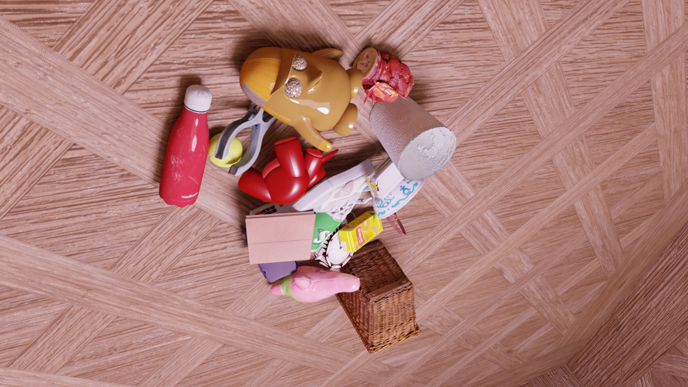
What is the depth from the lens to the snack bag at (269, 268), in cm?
119.1
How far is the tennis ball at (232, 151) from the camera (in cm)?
93.4
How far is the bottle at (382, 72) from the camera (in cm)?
96.4
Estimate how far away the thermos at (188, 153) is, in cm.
89.1
